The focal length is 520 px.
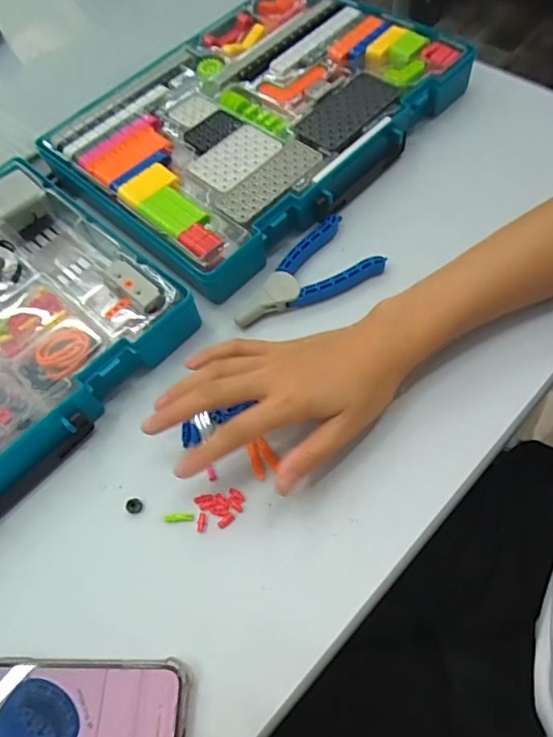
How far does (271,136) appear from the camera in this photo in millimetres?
470

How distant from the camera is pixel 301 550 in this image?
0.33 metres

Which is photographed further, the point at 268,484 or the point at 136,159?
the point at 136,159

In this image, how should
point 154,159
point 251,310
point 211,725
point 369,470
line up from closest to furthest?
point 211,725 < point 369,470 < point 251,310 < point 154,159

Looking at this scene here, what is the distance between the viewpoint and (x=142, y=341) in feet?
1.28

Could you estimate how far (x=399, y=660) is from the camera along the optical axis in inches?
16.96

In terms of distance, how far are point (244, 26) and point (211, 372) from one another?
44.6 cm

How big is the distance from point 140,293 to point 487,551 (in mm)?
386

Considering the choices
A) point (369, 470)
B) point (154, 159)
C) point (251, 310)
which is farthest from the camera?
point (154, 159)

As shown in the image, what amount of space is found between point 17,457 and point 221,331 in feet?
0.57

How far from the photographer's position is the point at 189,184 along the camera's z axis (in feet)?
1.51

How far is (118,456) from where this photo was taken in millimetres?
385

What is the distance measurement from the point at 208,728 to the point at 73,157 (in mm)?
469

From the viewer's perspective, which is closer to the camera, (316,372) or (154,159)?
(316,372)

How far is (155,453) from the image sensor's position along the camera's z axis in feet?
1.25

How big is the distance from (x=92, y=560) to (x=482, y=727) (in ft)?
1.11

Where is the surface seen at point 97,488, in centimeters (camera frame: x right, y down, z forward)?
(-12.9, 8.7, 37.6)

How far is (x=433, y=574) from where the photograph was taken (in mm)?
466

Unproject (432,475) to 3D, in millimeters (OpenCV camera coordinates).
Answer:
(107, 73, 347)

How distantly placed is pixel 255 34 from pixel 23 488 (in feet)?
1.65

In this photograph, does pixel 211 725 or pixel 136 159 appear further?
pixel 136 159

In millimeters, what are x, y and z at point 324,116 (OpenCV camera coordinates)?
(45, -231, 479)

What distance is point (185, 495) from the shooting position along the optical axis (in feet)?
1.19
